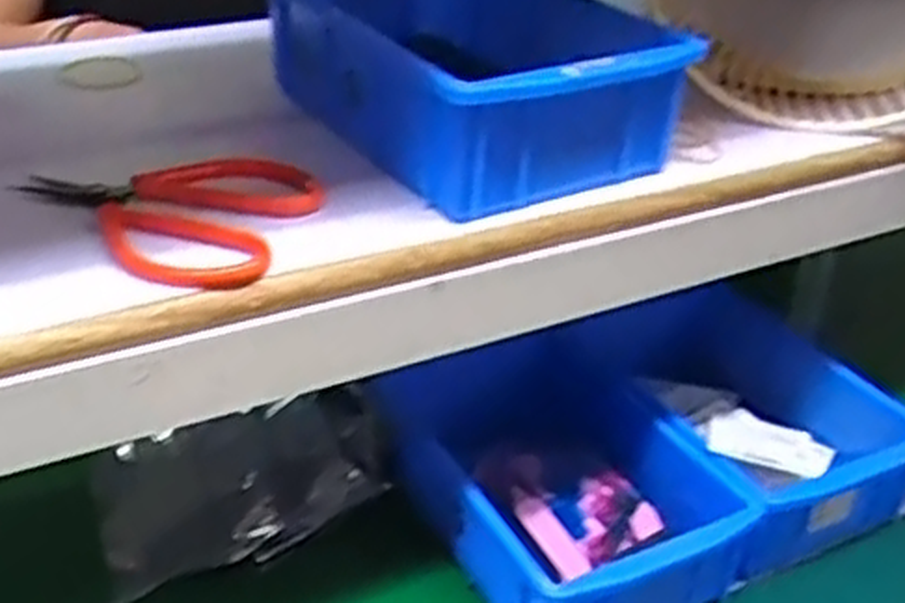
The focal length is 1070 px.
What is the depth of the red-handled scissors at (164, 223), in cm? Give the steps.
Edges: (22, 192), (299, 168)
Actual size parallel to the image plane ~ 11.4 cm
Size in the image = sqrt((299 - 22)**2 + (192 - 168)**2) = 278 px
Distance from the camera = focal length * actual size / size in the image = 1070 * 11.4 / 278 = 43.9 cm
